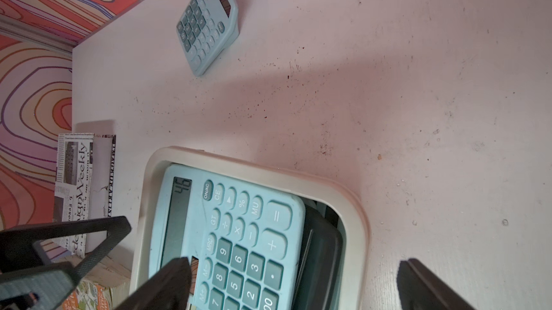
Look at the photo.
1. Report the distance the light blue calculator at <226, 222> lies ahead of the fingertips along the gripper's heading. In inches, please.
~3.3 inches
2. Is the light blue calculator at <226, 222> left or right of the gripper, and by how much? In inches, please.
left 2.6 inches
